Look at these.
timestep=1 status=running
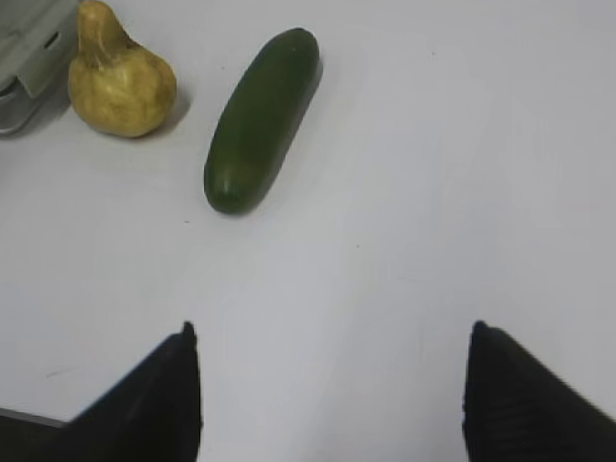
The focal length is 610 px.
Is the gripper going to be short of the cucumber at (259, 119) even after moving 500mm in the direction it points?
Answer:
Nope.
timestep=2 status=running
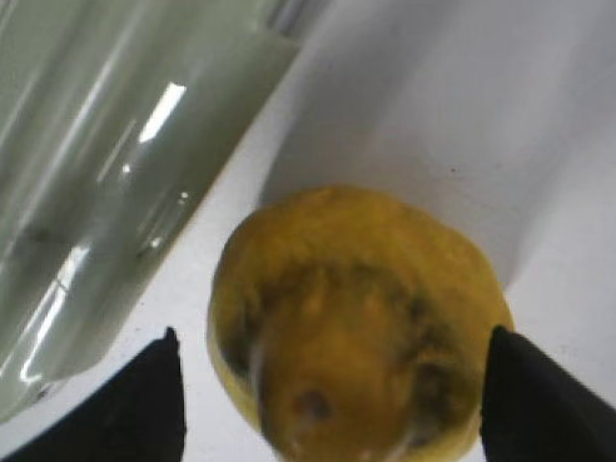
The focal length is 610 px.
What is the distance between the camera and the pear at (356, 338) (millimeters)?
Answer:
Close to 111mm.
